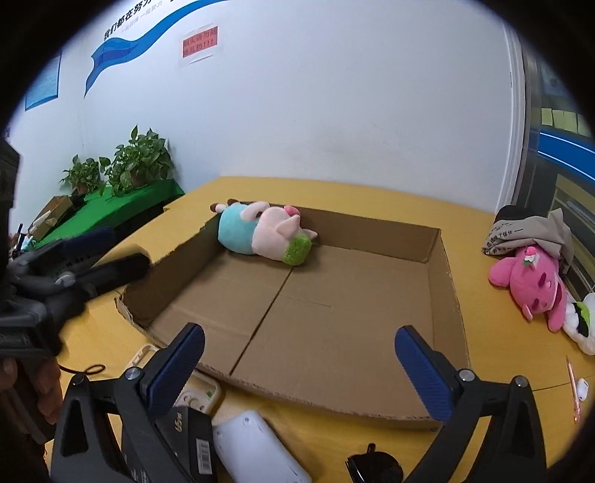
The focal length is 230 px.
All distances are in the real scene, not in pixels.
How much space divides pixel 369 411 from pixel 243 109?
42.60 inches

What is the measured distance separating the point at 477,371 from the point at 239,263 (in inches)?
18.02

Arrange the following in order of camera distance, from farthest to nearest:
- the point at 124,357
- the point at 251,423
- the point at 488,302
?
the point at 488,302 → the point at 124,357 → the point at 251,423

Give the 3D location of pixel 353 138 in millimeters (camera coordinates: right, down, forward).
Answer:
(209, -462, 785)

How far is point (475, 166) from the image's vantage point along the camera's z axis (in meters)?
0.661

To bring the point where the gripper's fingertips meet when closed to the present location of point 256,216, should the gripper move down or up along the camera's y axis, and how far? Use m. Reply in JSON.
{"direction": "up", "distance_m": 0.110}

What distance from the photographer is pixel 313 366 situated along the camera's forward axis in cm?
26.4

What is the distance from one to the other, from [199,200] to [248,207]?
1.611ft

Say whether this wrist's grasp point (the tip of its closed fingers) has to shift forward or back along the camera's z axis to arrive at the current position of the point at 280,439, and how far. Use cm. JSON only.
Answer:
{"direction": "forward", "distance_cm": 5.8}

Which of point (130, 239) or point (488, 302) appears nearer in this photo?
point (488, 302)

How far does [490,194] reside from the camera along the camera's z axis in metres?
0.689

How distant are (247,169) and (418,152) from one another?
0.756m

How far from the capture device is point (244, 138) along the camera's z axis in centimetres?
90.9

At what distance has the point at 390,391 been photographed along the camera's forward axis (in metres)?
0.225

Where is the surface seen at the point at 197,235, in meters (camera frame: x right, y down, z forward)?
(-0.188, -0.040, 0.395)

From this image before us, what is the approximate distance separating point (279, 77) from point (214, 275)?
0.822m

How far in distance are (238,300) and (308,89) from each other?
0.819m

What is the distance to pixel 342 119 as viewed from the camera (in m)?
0.754

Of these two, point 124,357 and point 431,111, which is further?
point 431,111

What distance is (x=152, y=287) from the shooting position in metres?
0.313

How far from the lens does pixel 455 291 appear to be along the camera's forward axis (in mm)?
250

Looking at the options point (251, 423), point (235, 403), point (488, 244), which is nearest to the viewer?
point (251, 423)

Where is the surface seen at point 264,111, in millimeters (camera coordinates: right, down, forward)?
(-143, -613, 814)

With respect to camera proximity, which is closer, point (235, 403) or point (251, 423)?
point (251, 423)

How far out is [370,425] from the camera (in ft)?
0.641

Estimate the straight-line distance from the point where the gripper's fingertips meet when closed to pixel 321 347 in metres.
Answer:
0.181

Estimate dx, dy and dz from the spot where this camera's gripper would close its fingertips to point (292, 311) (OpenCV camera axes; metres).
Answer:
(-0.011, 0.047, 0.211)
